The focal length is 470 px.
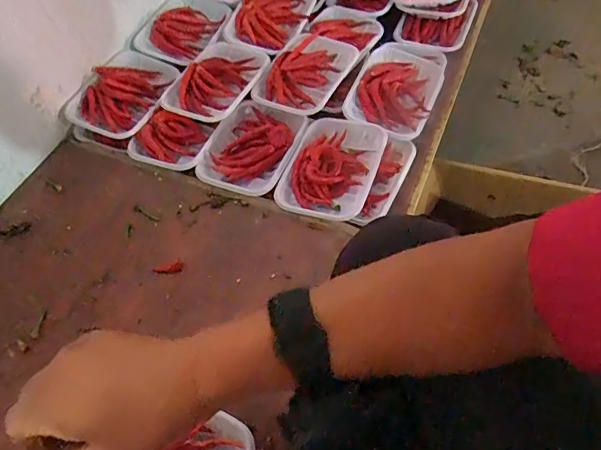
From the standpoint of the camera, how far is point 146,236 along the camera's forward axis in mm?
480

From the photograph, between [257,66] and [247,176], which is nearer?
[247,176]

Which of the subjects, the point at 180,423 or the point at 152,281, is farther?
the point at 152,281

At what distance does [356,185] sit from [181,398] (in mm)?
298

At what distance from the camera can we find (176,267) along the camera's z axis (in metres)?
0.455

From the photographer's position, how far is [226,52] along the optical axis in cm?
59.8

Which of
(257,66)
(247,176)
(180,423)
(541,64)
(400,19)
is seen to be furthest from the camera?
(541,64)

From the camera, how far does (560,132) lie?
958 millimetres

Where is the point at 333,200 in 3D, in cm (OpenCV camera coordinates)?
(3.5, -2.5, 49.2)

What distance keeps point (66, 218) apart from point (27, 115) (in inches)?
4.97

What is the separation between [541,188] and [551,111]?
0.368m

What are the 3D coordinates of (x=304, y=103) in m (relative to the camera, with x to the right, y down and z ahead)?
(0.005, -0.145, 0.556)

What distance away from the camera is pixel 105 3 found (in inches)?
22.39

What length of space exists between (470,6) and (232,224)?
1.542 ft

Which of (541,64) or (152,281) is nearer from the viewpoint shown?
(152,281)

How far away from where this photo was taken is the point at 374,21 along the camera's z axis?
643 mm

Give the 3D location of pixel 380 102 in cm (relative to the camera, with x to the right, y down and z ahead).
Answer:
(9.5, -14.7, 55.7)

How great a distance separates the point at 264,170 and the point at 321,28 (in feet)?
0.841

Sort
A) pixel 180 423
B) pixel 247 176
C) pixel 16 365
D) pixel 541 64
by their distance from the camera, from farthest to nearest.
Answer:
pixel 541 64, pixel 247 176, pixel 16 365, pixel 180 423

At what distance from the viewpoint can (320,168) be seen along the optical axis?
499 mm

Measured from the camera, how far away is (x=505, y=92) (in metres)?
1.051

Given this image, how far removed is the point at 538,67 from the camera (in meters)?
1.155

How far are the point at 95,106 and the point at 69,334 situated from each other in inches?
11.01
